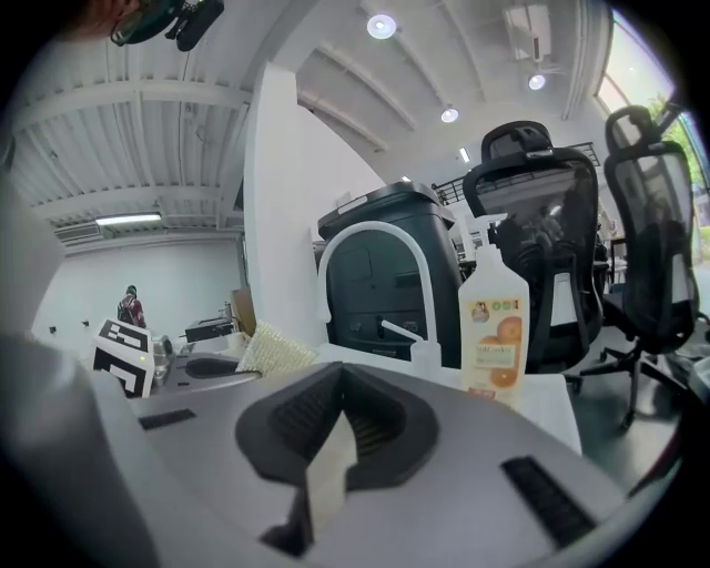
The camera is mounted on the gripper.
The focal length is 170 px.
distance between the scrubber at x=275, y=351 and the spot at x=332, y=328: 0.60 meters.
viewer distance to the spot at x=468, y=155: 3.71 meters.
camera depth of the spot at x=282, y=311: 0.58 meters.
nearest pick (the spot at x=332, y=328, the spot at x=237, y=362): The spot at x=237, y=362.
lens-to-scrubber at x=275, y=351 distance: 0.20 meters.
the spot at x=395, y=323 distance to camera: 0.57 meters.
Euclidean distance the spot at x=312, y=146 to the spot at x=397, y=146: 4.37 meters.
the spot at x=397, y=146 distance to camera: 4.47 meters.
